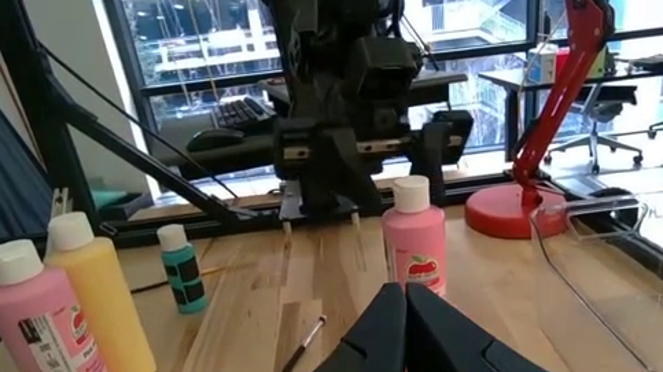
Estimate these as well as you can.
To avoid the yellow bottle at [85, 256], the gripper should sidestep right.
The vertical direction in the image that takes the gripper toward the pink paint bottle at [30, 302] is down.
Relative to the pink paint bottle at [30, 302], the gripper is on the right.
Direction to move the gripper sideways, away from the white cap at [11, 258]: right.
